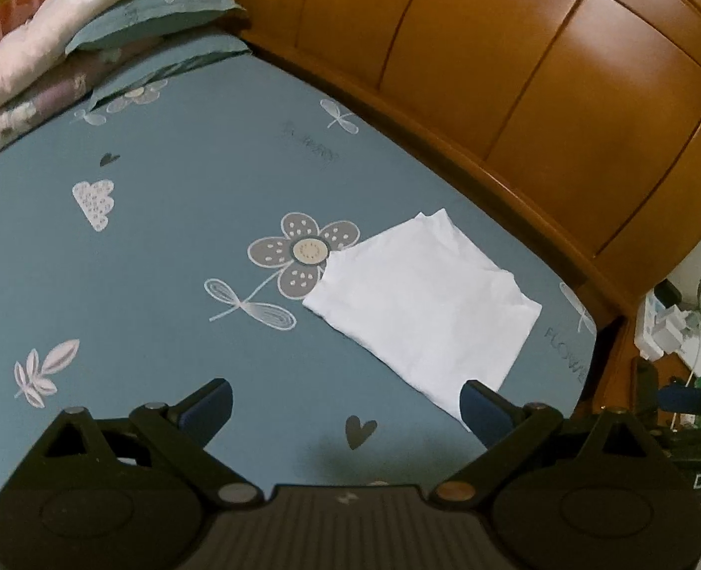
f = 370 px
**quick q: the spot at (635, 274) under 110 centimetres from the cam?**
yes

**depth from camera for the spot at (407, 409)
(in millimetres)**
436 millimetres

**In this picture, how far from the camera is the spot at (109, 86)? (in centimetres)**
63.2 centimetres

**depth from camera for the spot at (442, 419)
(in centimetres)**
43.6 centimetres

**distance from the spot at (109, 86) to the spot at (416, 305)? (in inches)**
32.4 inches

